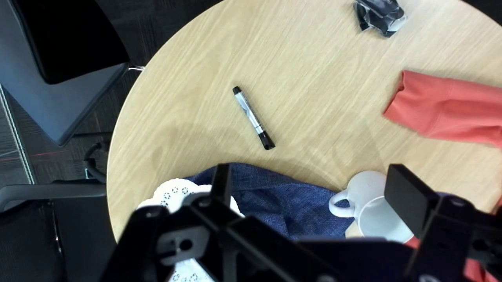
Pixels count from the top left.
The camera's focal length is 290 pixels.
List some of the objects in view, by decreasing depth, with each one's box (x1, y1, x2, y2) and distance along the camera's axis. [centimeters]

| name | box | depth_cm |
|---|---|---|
| office chair | [0, 180, 116, 282] | 93.7 |
| blue denim cloth | [186, 163, 353, 240] | 58.5 |
| black marker | [233, 87, 275, 150] | 55.0 |
| office chair | [0, 0, 144, 146] | 52.0 |
| white paper doily | [137, 179, 244, 282] | 51.2 |
| red cloth | [383, 70, 502, 148] | 48.9 |
| white mug | [329, 171, 413, 243] | 47.3 |

